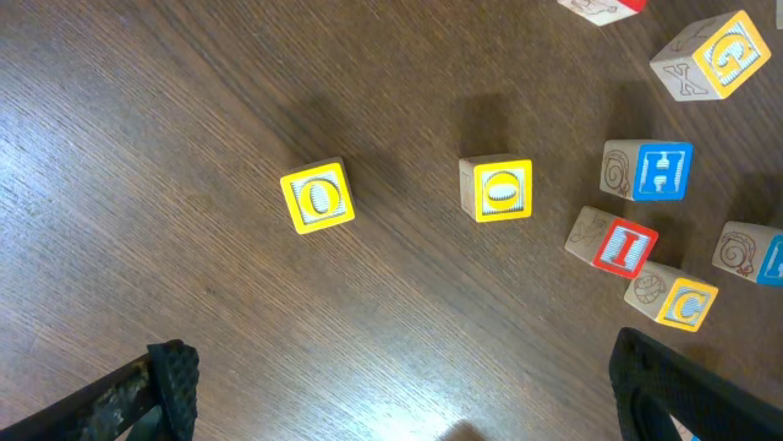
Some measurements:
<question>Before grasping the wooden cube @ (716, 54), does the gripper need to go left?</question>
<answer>no</answer>
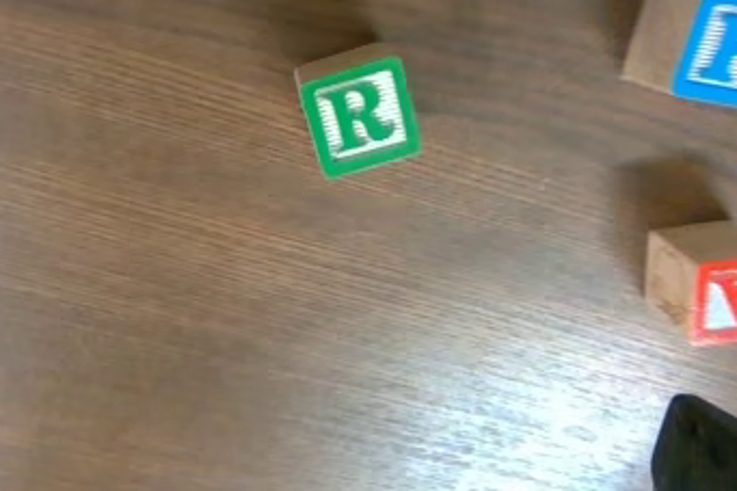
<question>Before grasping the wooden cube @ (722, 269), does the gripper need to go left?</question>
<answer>no</answer>
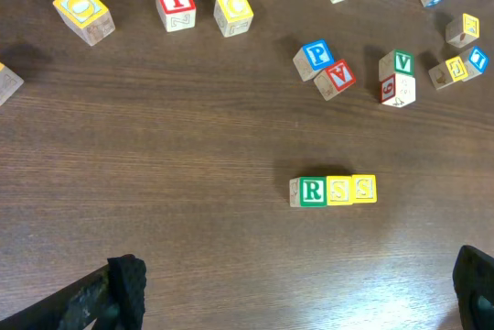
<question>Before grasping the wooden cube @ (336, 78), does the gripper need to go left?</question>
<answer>no</answer>
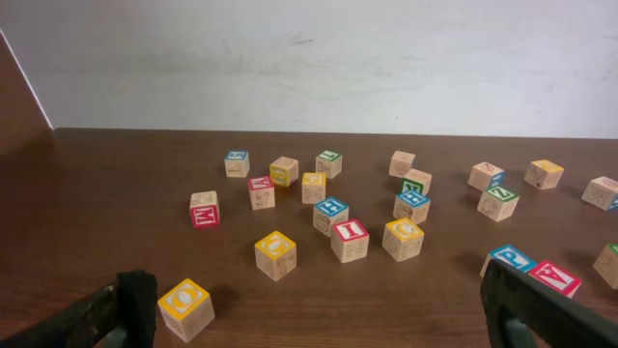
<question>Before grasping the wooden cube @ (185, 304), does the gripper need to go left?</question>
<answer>yes</answer>
